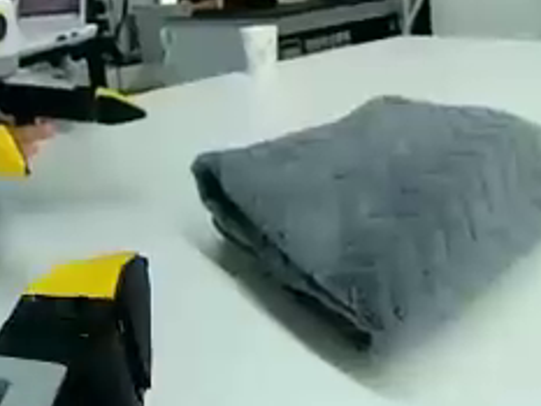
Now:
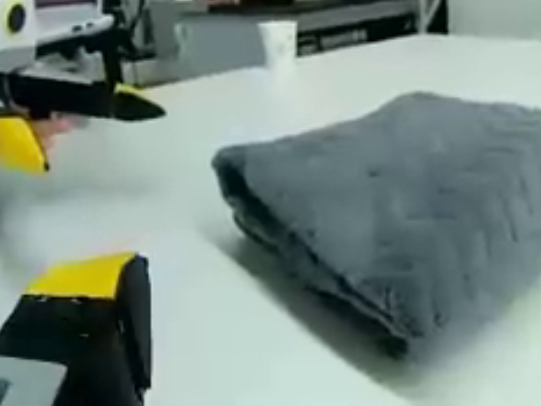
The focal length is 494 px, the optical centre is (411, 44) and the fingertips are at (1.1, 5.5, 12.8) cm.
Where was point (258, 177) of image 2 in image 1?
[233, 181]
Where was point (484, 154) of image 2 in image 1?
[448, 157]
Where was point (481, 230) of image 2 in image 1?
[441, 228]
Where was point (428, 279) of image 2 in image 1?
[387, 274]
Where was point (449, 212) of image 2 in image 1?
[411, 211]
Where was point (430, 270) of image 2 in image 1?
[390, 266]
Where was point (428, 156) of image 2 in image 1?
[392, 158]
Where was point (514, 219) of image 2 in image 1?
[473, 217]
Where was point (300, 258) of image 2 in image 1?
[273, 259]
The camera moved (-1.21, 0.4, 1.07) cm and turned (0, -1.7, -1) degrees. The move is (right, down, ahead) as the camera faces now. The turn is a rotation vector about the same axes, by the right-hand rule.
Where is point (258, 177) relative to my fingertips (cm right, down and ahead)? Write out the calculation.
In image 1: (233, 181)
Lens distortion: too large to triangulate
Depth by eye: about 25.1 cm
Right of the camera: about -8.2 cm
Down from the camera: about 7.2 cm
Offset = (right, down, depth) - fingertips = (-8.2, 7.2, 25.1) - (1.1, 5.5, 12.8) = (-9.3, 1.7, 12.3) cm
If I closed now, would that point be between the fingertips? no
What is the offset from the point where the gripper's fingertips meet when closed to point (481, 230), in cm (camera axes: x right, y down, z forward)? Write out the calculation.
In image 1: (441, 228)
Lens distortion: too large to triangulate
Depth by eye: about 20.2 cm
Right of the camera: about 3.1 cm
Down from the camera: about 8.1 cm
Offset = (right, down, depth) - fingertips = (3.1, 8.1, 20.2) - (1.1, 5.5, 12.8) = (2.0, 2.6, 7.4) cm
If I closed now, would that point be between the fingertips? no
